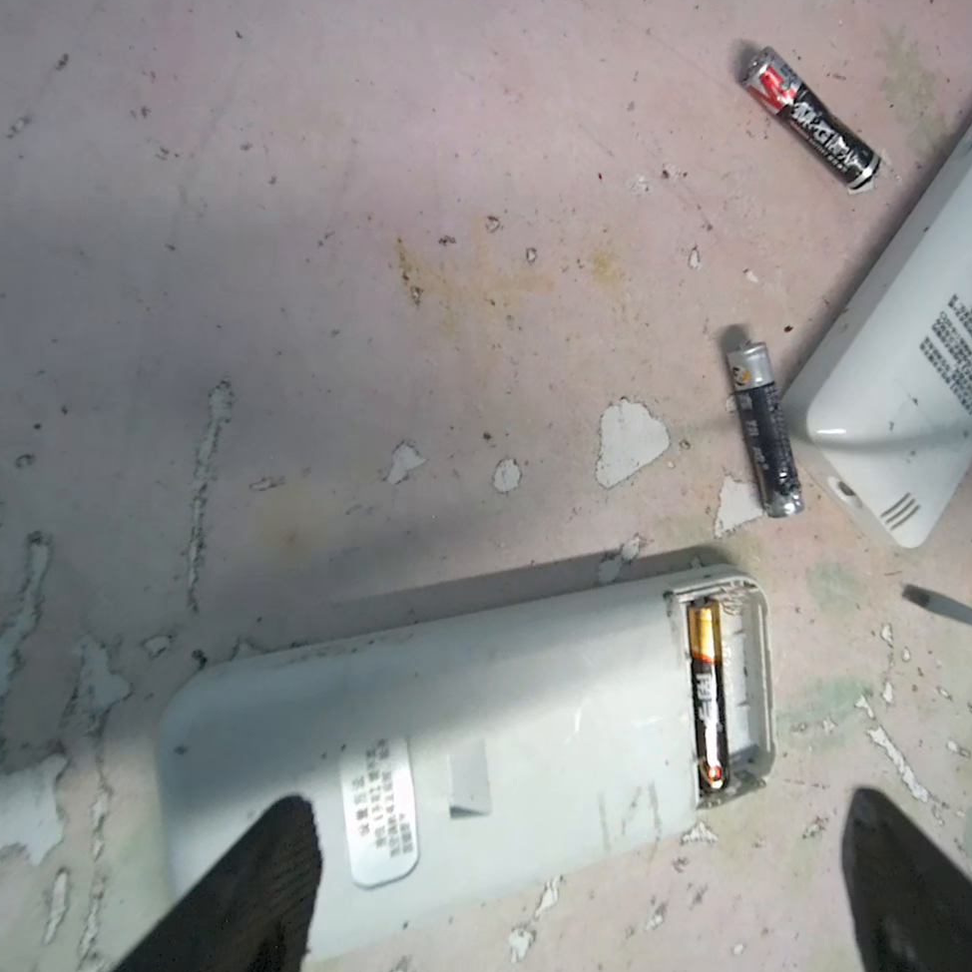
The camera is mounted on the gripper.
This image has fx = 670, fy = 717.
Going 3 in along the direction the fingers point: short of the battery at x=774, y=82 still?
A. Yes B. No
A.
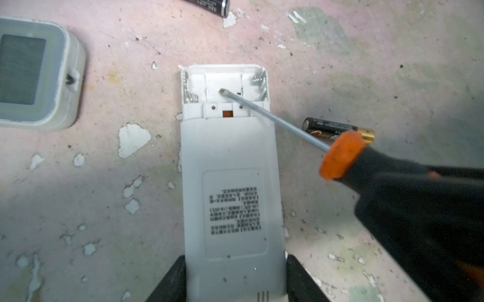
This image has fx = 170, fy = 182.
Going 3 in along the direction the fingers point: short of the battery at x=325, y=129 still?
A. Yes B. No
B.
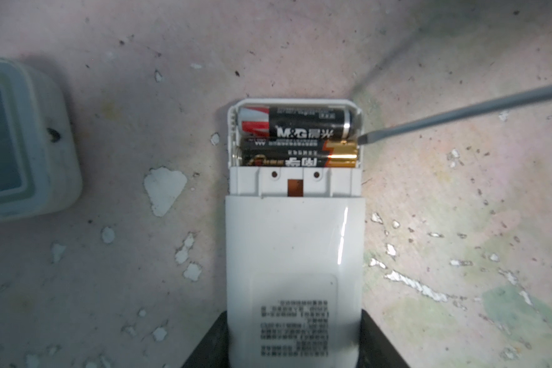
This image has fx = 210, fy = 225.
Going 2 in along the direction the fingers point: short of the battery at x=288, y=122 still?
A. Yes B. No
B.
